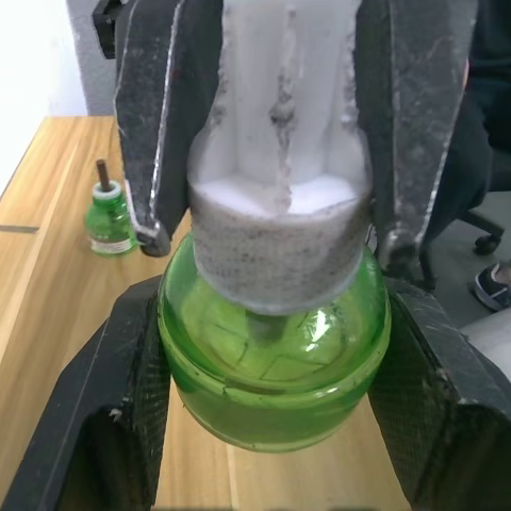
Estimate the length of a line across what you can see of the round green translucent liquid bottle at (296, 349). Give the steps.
Real span ≈ 3.6 cm
Opposite edges: (162, 338), (381, 357)
Span in the image = √((381 - 162)² + (357 - 338)²) = 220 px
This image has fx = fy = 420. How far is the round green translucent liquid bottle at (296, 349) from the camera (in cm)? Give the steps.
Distance = focal length · real span / span in the image = 420 · 3.6 / 220 = 6.9 cm
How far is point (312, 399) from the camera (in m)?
0.065
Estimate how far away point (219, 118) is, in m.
0.052
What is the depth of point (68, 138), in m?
0.468
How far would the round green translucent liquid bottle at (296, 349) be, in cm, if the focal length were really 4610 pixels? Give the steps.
Distance = focal length · real span / span in the image = 4610 · 3.6 / 220 = 75.4 cm
